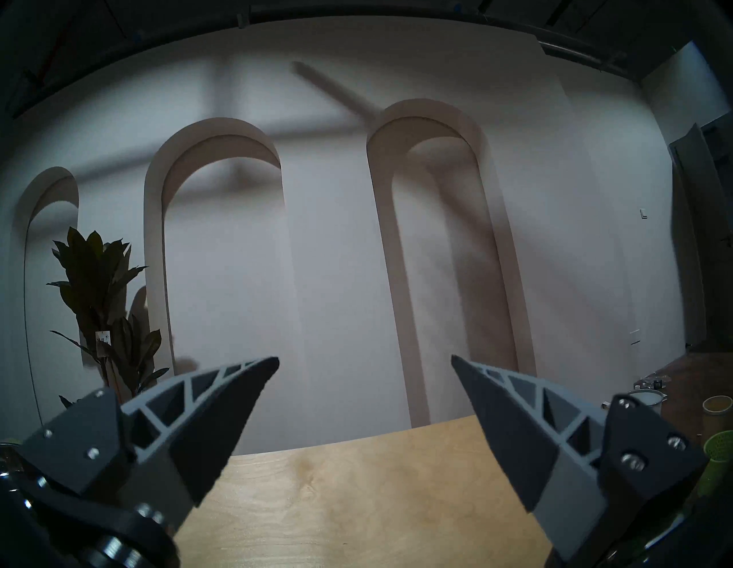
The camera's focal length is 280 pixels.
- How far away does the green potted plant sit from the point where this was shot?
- 113.2 centimetres.
